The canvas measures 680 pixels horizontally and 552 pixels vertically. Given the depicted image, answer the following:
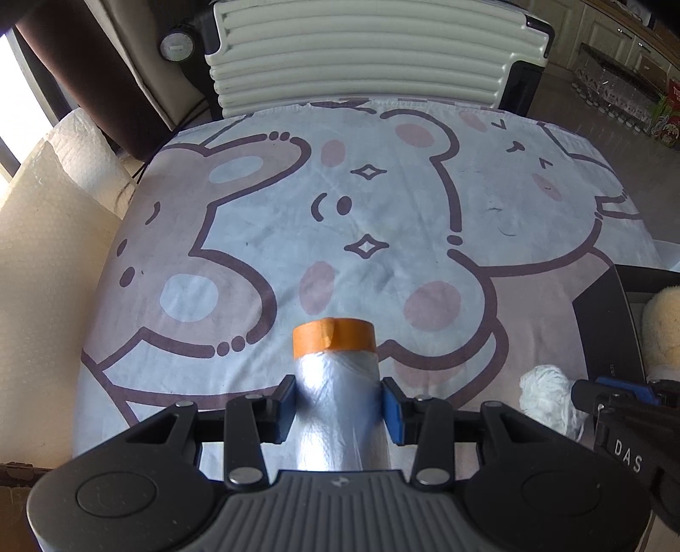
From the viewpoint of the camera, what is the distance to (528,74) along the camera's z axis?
1.002 ft

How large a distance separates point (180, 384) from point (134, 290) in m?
0.12

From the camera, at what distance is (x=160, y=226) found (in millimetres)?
306

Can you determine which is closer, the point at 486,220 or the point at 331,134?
the point at 486,220

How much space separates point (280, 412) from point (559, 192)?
0.40 metres

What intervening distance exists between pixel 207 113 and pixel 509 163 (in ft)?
1.50

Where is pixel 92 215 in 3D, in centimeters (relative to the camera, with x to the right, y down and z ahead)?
(-31.9, -12.4, 30.4)

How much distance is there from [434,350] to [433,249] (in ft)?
0.31

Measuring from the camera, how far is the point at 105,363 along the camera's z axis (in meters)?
0.25

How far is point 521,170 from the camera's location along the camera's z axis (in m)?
0.32

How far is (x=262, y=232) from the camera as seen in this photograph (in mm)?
286

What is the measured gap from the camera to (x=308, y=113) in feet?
1.18

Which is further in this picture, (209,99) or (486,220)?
(209,99)

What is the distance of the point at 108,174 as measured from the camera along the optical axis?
324 millimetres

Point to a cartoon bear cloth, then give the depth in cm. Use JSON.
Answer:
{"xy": [382, 204], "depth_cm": 29.2}

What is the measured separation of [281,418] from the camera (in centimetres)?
10.8

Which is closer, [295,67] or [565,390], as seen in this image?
[565,390]

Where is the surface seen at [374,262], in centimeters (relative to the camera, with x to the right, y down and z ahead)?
(2.9, -4.1, 26.5)
